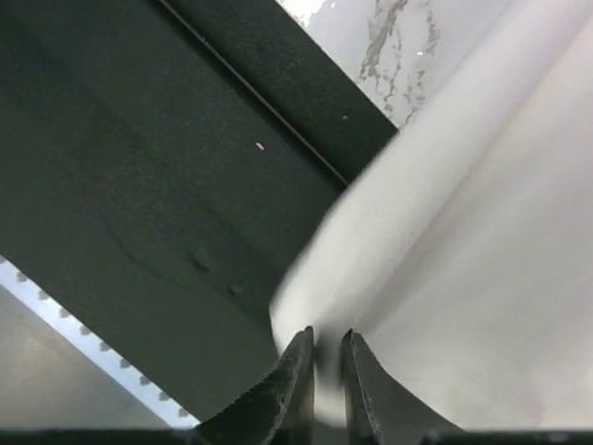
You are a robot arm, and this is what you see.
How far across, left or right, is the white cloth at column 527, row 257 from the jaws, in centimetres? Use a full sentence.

Seen from the wrist camera, the white cloth at column 527, row 257 is offset from the fingertips by 6.9 cm to the right.

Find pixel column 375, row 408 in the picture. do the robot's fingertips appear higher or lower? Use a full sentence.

In the picture, the robot's fingertips appear higher than pixel column 375, row 408.

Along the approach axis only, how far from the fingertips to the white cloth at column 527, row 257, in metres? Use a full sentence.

For the fingertips to be even with the white cloth at column 527, row 257, the arm must advance 0.031 m.

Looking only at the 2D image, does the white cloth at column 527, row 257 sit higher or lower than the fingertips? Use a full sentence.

The white cloth at column 527, row 257 is higher in the 2D image.

